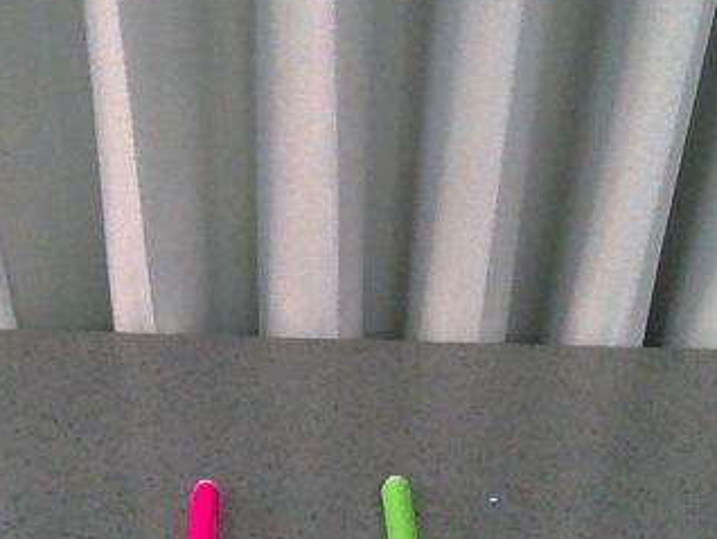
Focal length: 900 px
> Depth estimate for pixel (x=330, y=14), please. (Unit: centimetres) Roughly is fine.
55
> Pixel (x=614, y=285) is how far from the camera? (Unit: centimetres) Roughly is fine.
65
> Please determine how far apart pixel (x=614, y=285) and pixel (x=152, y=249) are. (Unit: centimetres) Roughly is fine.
33
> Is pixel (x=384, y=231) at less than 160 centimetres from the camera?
Yes
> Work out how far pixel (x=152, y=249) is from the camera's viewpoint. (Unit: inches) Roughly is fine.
25
